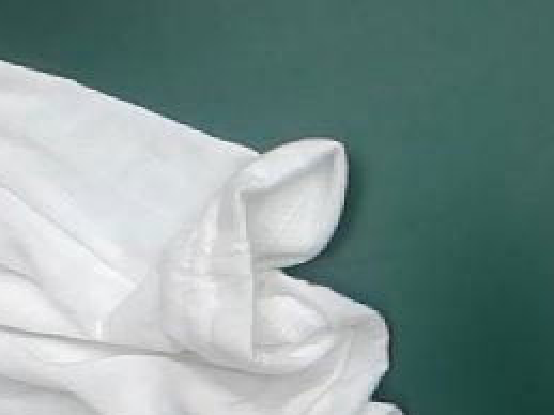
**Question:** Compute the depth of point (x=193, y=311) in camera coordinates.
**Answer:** 28.1 cm

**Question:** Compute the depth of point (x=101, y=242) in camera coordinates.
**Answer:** 30.5 cm

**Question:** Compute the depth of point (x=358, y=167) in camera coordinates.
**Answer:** 29.5 cm

